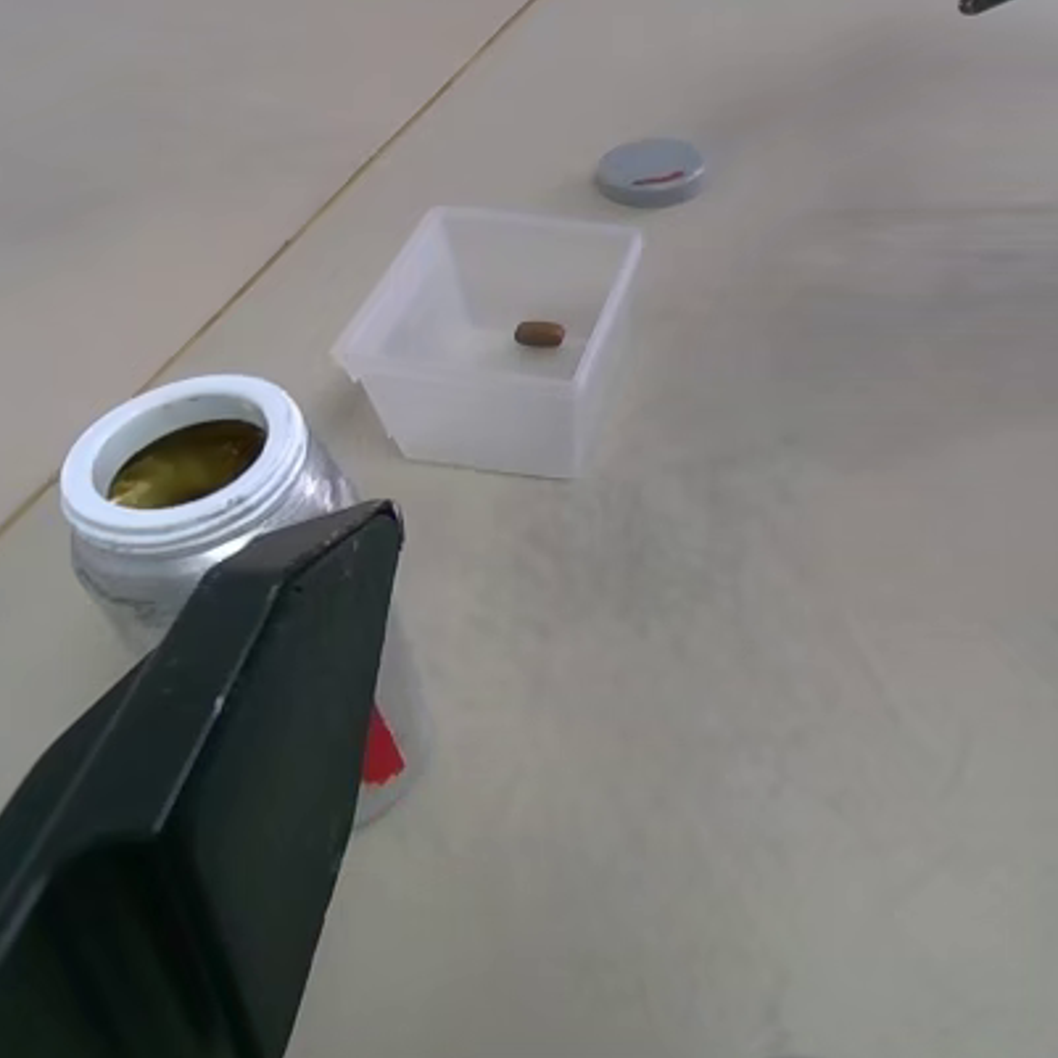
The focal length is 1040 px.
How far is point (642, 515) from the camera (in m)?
0.314
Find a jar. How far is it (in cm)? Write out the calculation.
Pixel: (143, 558)
Opposite edges: (74, 571), (296, 409)
Apparent size = √((296 - 74)² + (571 - 409)²) = 275 px
Actual size ≈ 5.2 cm
Distance from the camera = focal length · actual size / apparent size = 1040 · 5.2 / 275 = 19.7 cm
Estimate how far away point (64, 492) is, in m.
0.195
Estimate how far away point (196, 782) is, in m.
0.061
